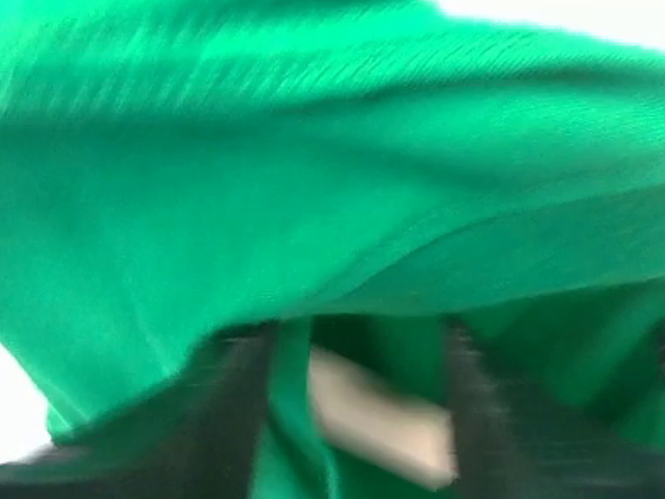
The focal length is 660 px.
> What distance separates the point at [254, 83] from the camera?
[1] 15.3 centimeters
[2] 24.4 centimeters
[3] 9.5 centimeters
3
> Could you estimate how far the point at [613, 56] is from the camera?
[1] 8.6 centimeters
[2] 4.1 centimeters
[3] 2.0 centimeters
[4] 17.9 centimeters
1
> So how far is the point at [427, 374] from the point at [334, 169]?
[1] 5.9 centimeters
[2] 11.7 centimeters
1
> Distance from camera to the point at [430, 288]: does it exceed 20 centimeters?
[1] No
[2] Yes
1
